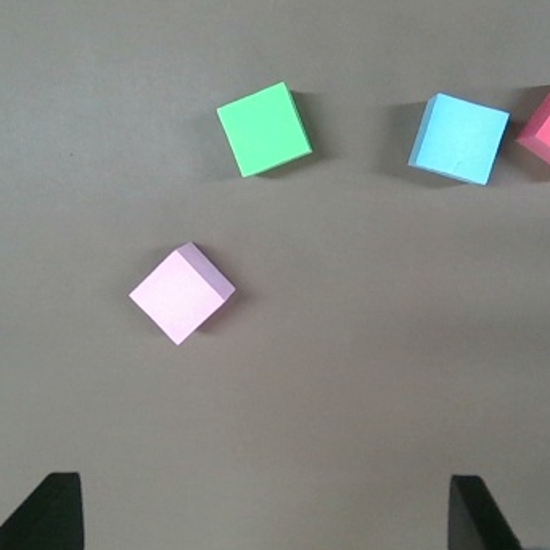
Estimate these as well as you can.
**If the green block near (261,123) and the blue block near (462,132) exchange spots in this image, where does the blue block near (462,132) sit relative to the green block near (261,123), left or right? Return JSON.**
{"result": "left"}

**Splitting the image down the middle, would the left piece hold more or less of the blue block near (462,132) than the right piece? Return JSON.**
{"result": "less"}

